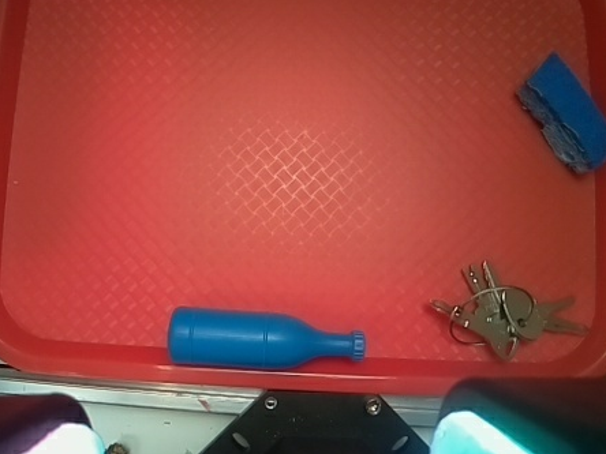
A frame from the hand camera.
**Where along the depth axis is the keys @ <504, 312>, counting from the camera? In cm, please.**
About 27.3 cm

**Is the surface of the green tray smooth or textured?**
The tray is red rather than green, and its surface is textured.

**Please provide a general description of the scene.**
A red tray with a woven-looking texture fills most of the view. A blue bottle-shaped object lies along its lower edge, a bunch of keys rests at the lower right, and a blue block with a rough grey-blue side sits at the upper right. Parts of a gripper are visible along the bottom of the photo.

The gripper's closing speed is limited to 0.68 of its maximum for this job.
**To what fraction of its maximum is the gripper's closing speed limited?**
The closing speed is limited to 0.68 of its maximum.

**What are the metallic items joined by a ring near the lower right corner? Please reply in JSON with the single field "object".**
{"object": "keys"}

